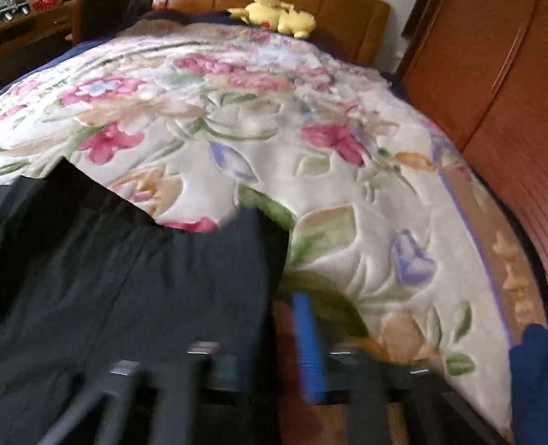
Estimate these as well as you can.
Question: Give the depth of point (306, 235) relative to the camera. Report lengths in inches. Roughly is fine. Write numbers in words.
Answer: eleven inches

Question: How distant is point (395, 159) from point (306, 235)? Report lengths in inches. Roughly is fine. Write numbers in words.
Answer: twelve inches

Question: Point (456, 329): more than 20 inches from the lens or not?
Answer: no

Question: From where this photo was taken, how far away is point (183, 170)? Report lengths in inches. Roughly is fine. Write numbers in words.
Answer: twelve inches

